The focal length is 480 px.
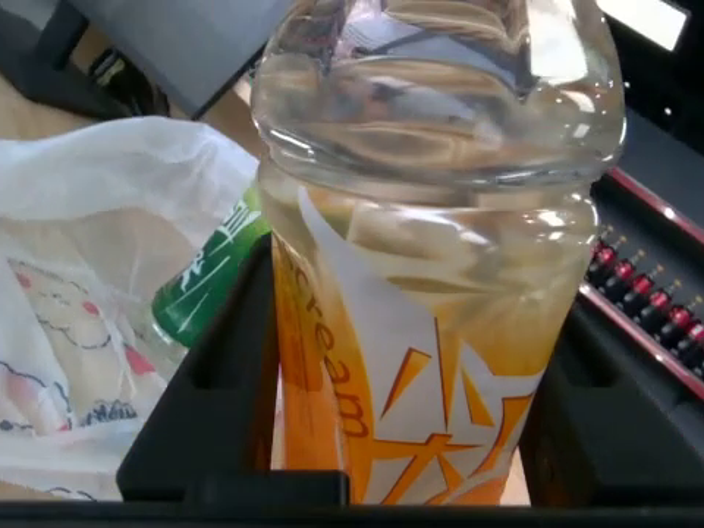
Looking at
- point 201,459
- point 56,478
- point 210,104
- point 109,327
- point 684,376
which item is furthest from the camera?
point 684,376

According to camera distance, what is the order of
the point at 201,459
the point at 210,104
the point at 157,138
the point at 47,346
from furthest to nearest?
the point at 210,104
the point at 157,138
the point at 47,346
the point at 201,459

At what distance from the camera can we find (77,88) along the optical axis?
668 millimetres

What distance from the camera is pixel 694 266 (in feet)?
5.592

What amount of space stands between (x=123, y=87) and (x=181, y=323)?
56.3 cm

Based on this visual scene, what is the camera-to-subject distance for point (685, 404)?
1643 millimetres

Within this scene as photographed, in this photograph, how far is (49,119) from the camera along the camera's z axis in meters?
0.561

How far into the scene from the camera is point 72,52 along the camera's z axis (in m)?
0.660

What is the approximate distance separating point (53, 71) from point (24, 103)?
0.465 ft

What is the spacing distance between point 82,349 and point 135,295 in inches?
3.54

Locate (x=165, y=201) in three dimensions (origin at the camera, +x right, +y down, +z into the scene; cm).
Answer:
(-17.9, -5.9, 45.8)

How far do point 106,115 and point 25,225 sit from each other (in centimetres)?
36.8

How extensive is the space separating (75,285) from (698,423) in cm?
193.3

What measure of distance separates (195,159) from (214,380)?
1.280 ft

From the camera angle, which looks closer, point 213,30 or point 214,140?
point 214,140

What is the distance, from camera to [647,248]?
5.839ft

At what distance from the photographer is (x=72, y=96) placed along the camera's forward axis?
630mm

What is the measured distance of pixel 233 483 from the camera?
6.1 centimetres

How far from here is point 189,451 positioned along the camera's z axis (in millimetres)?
66

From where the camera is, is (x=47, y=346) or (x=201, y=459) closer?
(x=201, y=459)

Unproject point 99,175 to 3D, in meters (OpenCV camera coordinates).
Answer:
(-0.204, -0.071, 0.386)

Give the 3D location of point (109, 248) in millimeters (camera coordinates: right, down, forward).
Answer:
(-212, -13, 419)

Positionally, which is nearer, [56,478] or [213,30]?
[56,478]
